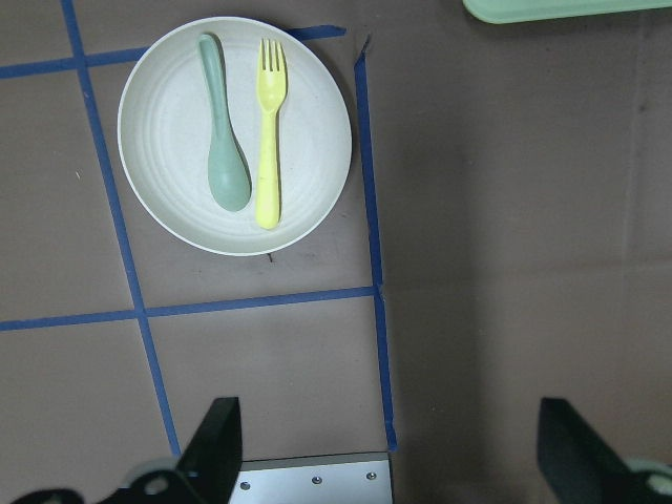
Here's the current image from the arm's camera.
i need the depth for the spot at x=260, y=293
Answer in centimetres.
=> about 48.1 centimetres
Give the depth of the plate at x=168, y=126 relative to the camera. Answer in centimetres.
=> about 43.6 centimetres
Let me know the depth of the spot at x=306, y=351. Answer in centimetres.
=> about 49.8 centimetres
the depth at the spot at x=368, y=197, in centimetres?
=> about 45.4 centimetres
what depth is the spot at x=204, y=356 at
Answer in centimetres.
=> about 50.1 centimetres
